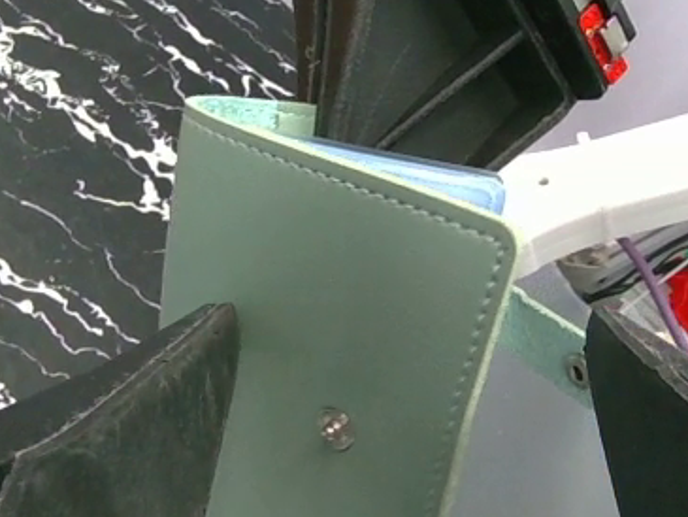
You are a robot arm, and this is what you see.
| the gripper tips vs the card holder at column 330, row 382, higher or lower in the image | higher |
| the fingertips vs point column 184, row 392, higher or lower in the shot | higher |
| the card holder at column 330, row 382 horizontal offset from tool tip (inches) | 0.6 left |
